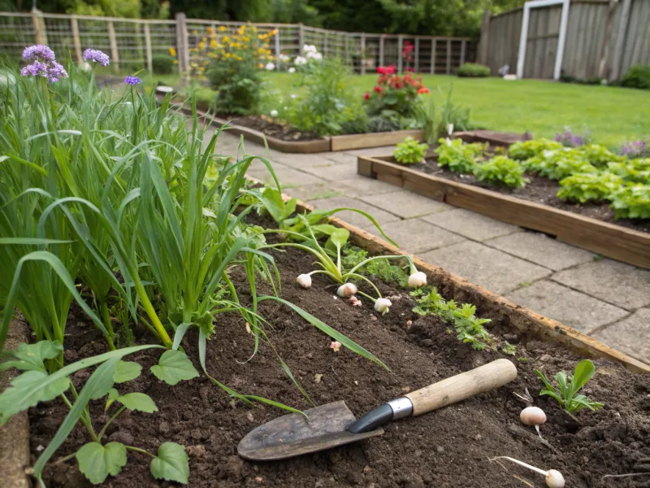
Along the viewing direction, how far away is the garden trowel, in mm?
Answer:
Approximately 735 mm
I need to know which is nearer the camera, the spot at (428, 331) or the wooden trowel handle.
Answer:
The wooden trowel handle
Tell me whether the spot at (491, 307) is closer to the camera than the spot at (429, 419).
Answer:
No
Say how far the garden trowel near (369, 424) is from the spot at (428, 331). I need it in mm.
Answer:
Approximately 221 mm
Depth of the spot at (557, 295) from the viewer, in mm?
Answer:
Approximately 1175 mm
